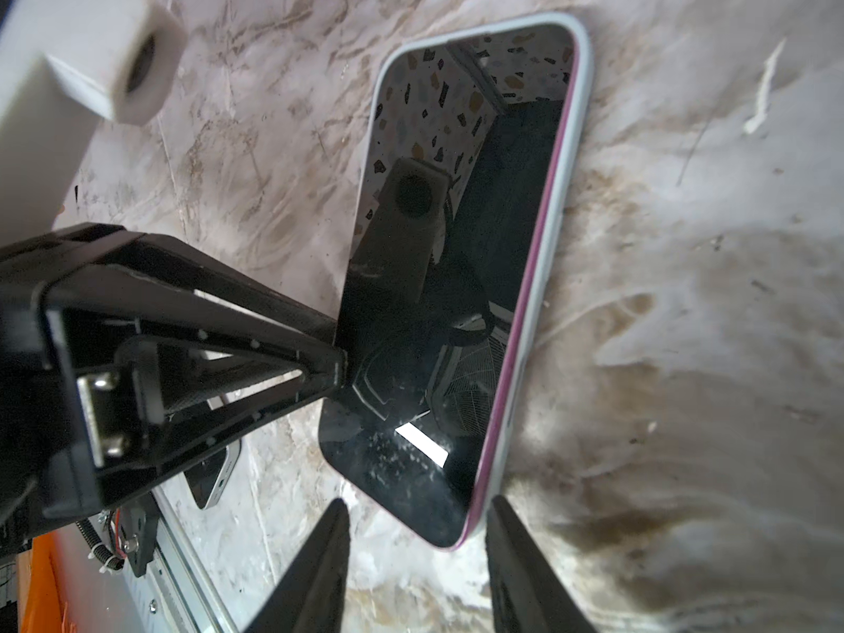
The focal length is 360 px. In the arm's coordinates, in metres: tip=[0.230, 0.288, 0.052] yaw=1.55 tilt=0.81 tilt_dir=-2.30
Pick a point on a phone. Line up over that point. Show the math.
Phone: at (480, 102)
Spot straight below the gripper: (461, 484)
Offset right in the image ≈ 0.008 m
Offset up in the image ≈ 0.113 m
Image right, in the arm's axes = (cos(yaw), sin(yaw)) = (cos(1.55), sin(1.55)) = (0.021, 1.000)
Image up, in the arm's axes = (-sin(yaw), cos(yaw)) = (-1.000, 0.021)
Move = offset right * image right + offset up * image up = 0.008 * (0.021, 1.000) + 0.113 * (-1.000, 0.021) = (-0.113, 0.010) m
New position = tip + move = (0.230, 0.288) + (-0.113, 0.010) = (0.117, 0.298) m
Distance to move = sqrt((-0.113)^2 + 0.010^2) = 0.113 m
Already lined up (within 0.02 m)? 0.113 >= 0.02, so no
